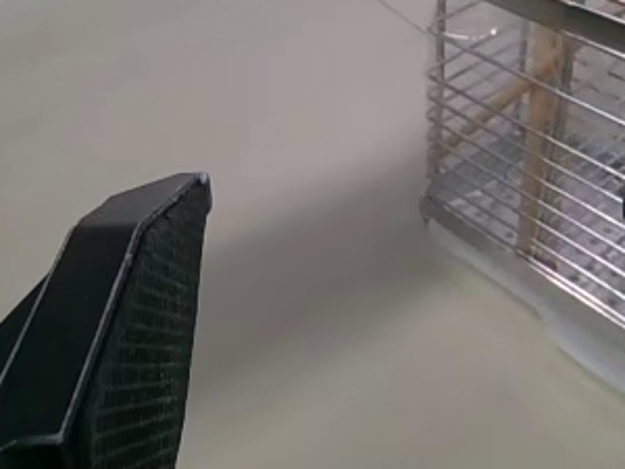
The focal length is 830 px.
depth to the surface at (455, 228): 36.4cm
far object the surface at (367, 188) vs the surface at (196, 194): the surface at (367, 188)
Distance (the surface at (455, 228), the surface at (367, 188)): 5.9cm
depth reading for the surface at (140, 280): 7.4cm
